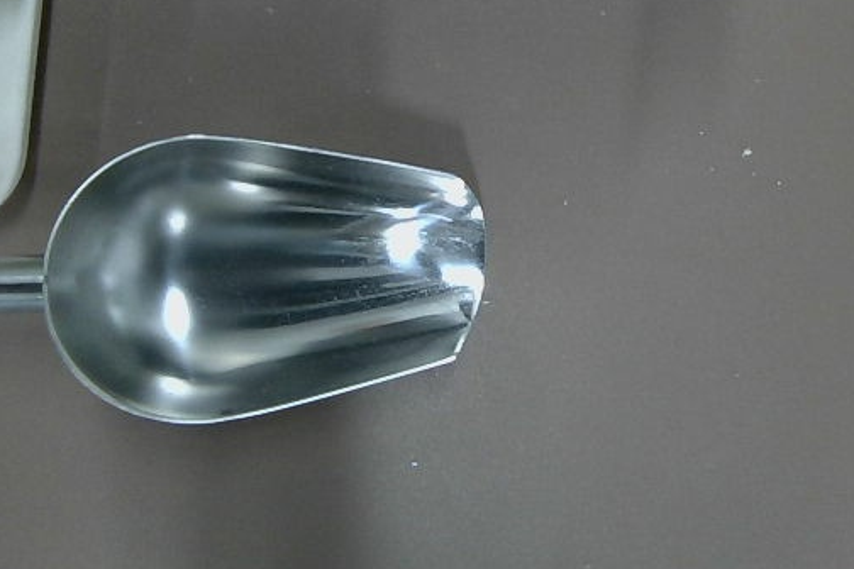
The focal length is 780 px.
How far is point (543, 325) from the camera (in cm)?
30.7
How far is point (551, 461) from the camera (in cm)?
31.5
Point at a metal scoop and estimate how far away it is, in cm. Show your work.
Location: (270, 276)
Endpoints: (198, 136), (198, 422)
Size in pixels = 422 − 136 = 286 px
True size ≈ 9.8 cm
Distance from the camera = focal length × true size ÷ size in pixels = 780 × 9.8 ÷ 286 = 26.7 cm
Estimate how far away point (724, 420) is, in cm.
31.4
